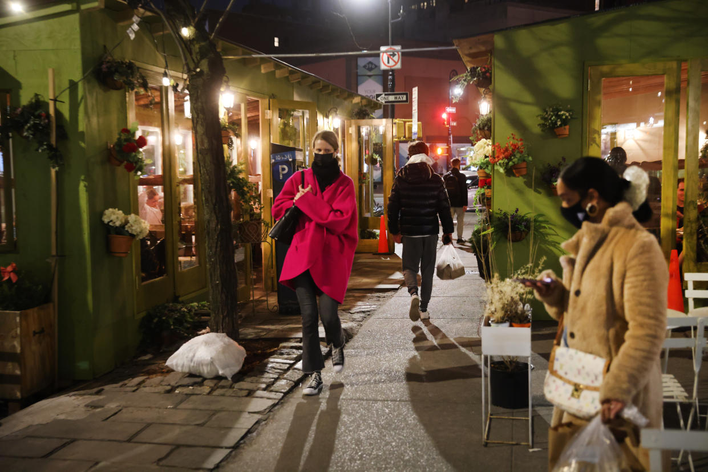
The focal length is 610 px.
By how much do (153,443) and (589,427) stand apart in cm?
305

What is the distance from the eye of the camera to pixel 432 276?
24.5 ft

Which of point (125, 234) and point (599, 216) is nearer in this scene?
point (599, 216)

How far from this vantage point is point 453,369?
5.71 meters

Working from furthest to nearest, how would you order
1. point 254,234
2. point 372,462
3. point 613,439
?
point 254,234, point 372,462, point 613,439

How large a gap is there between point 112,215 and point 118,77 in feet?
4.27

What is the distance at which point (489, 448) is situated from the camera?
399 centimetres

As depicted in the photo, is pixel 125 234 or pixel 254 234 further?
pixel 254 234

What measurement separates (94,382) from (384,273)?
21.4 ft

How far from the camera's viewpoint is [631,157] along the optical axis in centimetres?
730

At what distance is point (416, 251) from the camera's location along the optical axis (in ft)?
24.1

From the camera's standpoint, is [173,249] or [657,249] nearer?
[657,249]

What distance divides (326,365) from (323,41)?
40868mm

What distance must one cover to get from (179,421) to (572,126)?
5.43m

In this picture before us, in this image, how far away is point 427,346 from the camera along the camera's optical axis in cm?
648

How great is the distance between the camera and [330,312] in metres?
5.23

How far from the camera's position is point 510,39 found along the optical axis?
24.2 ft

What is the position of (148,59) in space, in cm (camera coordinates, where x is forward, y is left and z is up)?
(691, 232, 199)

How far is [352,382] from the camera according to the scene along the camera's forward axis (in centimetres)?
543

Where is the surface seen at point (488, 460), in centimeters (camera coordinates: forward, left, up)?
(382, -84, -140)

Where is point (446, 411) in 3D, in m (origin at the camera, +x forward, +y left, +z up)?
(4.67, -0.71, -1.34)

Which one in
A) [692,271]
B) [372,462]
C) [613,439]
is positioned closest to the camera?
[613,439]

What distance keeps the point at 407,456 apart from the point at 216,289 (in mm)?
2932
